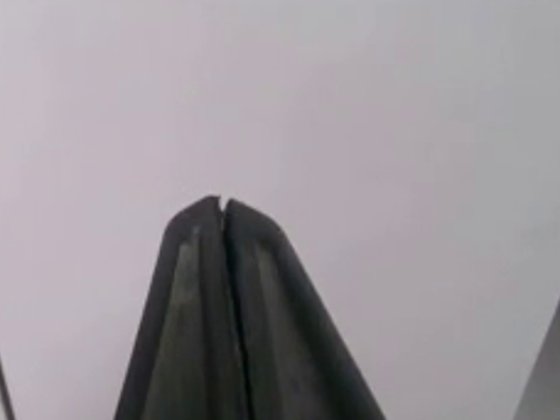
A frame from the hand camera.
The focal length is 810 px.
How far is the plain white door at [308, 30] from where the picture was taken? ~10.2 inches.
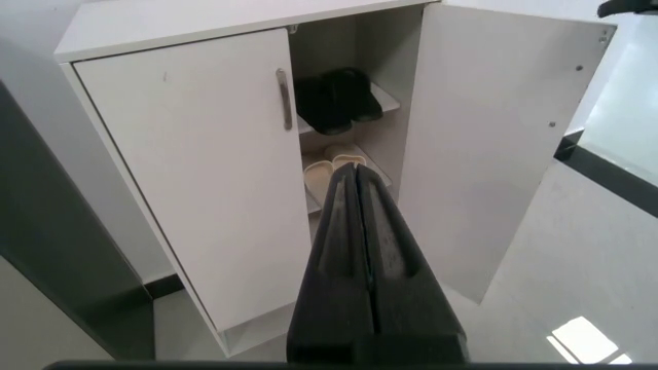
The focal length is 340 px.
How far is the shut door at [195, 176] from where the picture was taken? ~19.4 inches.
